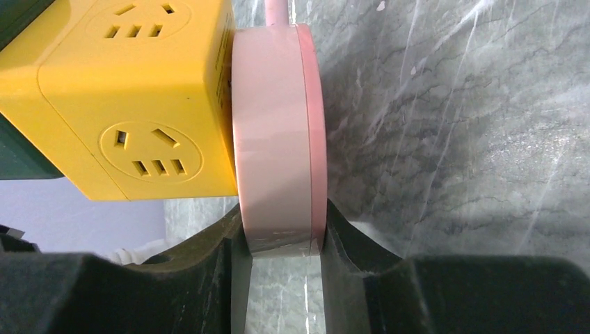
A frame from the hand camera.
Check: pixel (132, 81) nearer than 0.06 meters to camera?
no
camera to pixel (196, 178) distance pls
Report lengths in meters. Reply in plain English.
From the viewpoint of this photo, pixel (196, 178) is 0.110 meters away.
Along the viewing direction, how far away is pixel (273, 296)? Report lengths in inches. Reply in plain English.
The depth of pixel (273, 296) is 9.3 inches.
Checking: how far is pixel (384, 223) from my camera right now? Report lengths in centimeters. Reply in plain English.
Pixel (384, 223) has a depth from the camera of 13.9 centimeters.
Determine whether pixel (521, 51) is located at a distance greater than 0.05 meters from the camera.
yes
